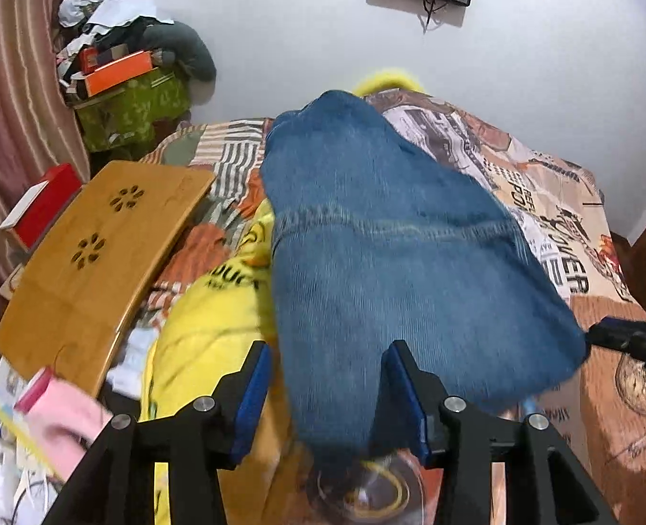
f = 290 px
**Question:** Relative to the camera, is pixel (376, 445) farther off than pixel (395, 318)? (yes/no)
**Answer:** no

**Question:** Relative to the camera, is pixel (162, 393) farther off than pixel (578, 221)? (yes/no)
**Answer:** no

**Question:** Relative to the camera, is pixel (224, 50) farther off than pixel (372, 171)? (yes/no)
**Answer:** yes

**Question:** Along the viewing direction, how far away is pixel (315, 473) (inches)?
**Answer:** 9.0 inches

